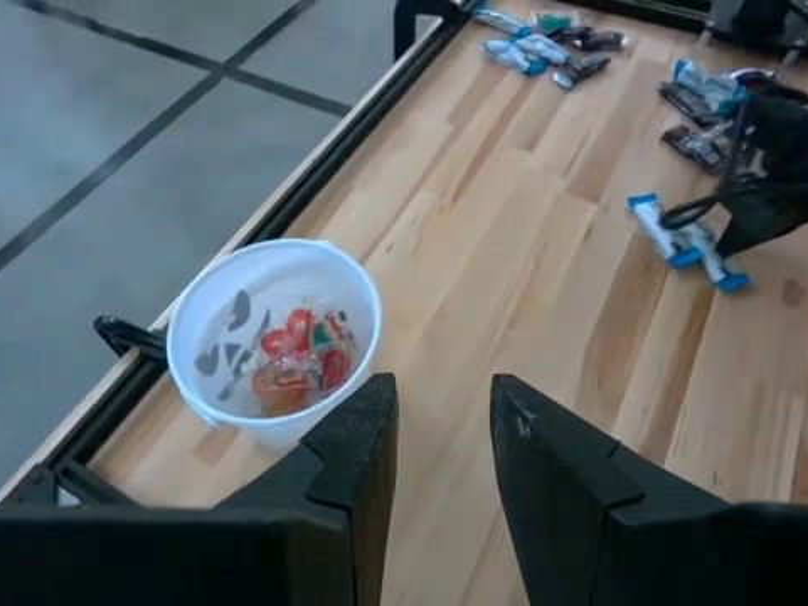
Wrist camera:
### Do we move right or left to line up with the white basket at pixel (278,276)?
Left.

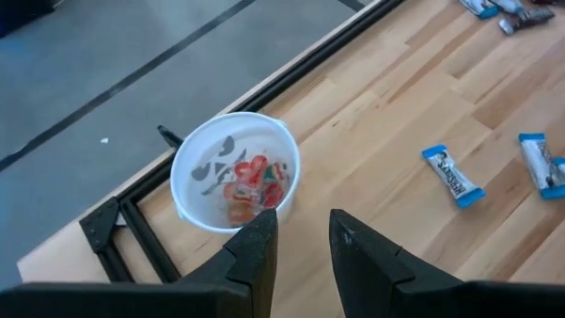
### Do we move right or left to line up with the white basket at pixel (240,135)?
Left.

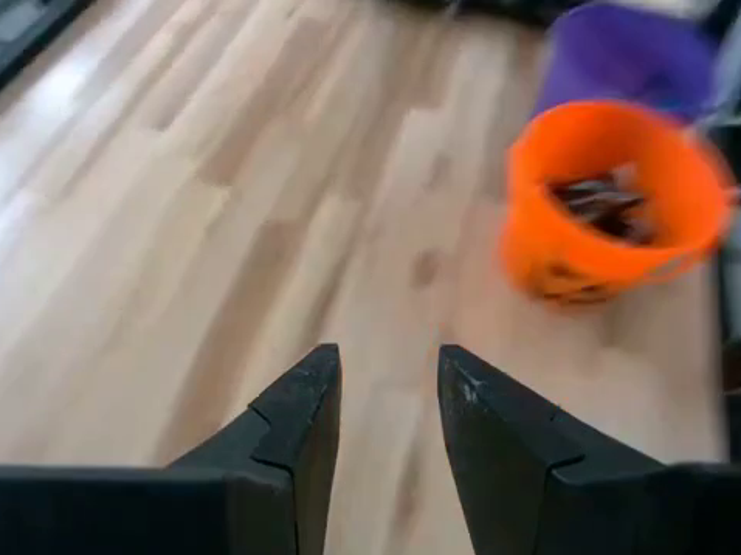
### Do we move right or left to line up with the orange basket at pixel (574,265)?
Right.

